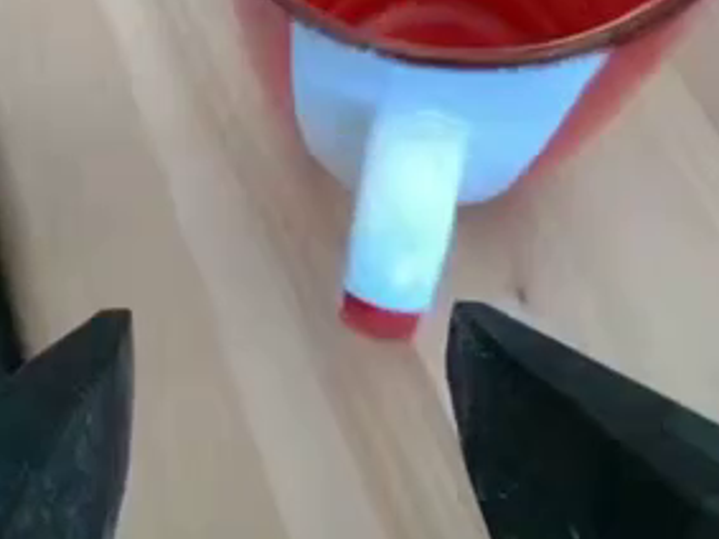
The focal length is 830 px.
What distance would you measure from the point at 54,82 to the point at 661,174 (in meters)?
0.172

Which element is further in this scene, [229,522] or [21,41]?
[21,41]

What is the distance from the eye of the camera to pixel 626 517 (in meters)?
0.077

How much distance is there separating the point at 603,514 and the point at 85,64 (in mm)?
208

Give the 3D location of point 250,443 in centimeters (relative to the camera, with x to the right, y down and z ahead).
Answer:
(-2.8, 4.4, 21.2)

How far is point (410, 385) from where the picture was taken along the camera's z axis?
0.217m

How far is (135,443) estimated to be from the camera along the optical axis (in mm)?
211

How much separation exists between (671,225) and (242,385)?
117mm

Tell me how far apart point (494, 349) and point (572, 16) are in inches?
4.91

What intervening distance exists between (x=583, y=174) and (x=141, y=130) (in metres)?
0.122

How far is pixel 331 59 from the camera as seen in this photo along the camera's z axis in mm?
130

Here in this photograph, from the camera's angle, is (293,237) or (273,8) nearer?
(273,8)

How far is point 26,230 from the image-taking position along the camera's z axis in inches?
8.88

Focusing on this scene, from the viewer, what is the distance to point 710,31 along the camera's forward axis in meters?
0.243

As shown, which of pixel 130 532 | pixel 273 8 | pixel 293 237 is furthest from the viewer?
pixel 293 237

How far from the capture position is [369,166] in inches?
5.39

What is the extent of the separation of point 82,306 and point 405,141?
12.4 cm

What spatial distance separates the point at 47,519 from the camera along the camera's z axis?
0.064m

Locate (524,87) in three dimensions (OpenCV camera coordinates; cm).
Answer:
(2.4, -2.7, 12.8)

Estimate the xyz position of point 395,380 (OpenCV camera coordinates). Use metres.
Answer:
(0.008, 0.028, 0.217)

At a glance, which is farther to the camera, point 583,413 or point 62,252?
point 62,252

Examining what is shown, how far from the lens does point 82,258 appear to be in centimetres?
22.4

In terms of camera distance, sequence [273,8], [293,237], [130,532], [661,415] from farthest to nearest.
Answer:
1. [293,237]
2. [130,532]
3. [273,8]
4. [661,415]
